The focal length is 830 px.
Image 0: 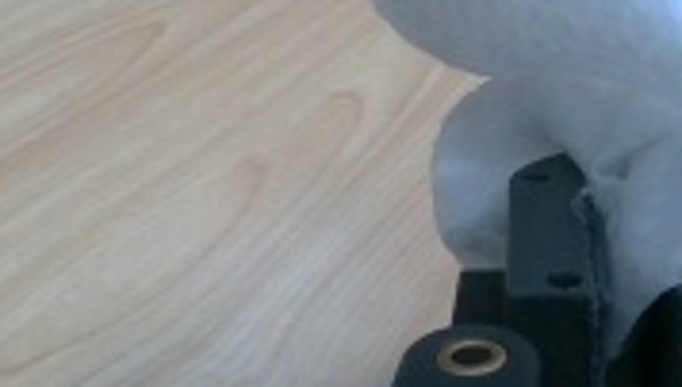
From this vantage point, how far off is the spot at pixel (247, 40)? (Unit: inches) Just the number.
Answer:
11.1
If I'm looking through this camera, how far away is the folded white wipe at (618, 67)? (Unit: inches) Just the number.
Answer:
3.5
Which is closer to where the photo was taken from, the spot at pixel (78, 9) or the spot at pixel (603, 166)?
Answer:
spot at pixel (603, 166)
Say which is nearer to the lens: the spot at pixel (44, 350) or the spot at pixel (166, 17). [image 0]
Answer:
spot at pixel (44, 350)
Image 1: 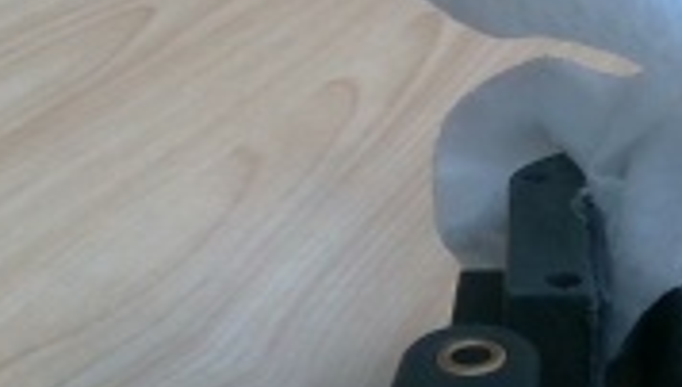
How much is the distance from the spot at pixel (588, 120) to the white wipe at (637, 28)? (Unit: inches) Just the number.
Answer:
0.5
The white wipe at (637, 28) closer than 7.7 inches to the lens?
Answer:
Yep
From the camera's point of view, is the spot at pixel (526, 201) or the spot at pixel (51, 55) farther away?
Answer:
spot at pixel (51, 55)
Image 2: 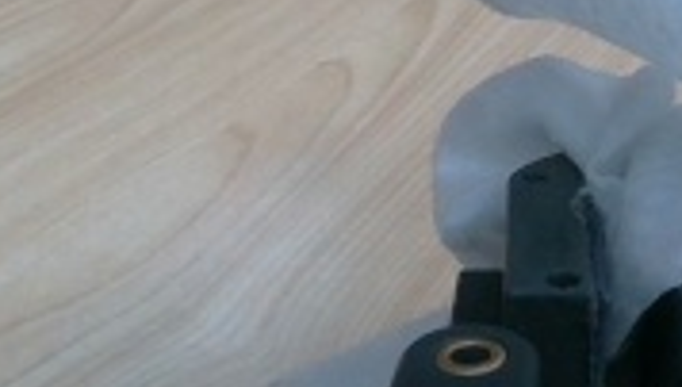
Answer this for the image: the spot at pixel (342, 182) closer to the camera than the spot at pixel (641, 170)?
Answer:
Nope
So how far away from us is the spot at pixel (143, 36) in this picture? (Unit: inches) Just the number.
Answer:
10.2
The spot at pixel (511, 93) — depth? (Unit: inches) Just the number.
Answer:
4.1
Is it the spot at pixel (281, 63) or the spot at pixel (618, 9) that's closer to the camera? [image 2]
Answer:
spot at pixel (618, 9)
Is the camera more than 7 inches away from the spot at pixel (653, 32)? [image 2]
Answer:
Nope
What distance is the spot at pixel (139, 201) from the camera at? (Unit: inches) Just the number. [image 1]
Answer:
9.0
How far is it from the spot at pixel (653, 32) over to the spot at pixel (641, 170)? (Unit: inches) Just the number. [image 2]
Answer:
0.6
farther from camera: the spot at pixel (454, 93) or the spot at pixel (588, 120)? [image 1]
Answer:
spot at pixel (454, 93)
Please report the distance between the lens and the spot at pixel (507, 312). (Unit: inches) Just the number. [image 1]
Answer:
3.1
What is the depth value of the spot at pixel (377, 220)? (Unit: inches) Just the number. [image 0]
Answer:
9.3
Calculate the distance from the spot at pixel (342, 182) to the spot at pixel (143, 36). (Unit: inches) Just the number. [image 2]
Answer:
2.9
